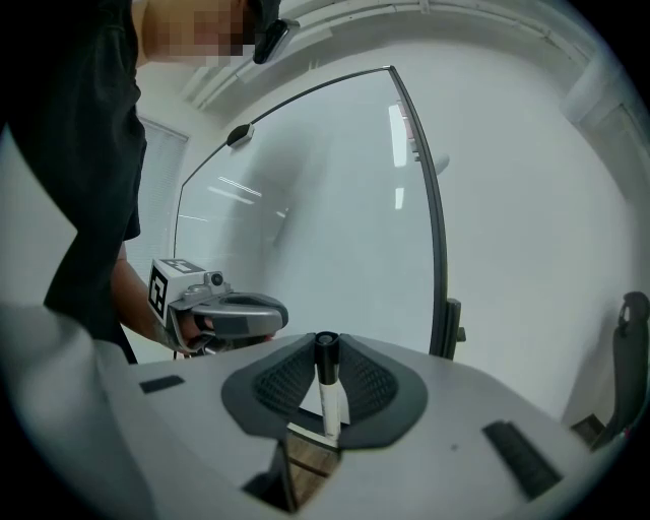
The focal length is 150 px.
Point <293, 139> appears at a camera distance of 0.337 meters.
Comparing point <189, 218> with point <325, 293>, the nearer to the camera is point <325, 293>.
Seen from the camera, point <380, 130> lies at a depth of 0.245 meters.
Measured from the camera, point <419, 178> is 0.217 meters away.
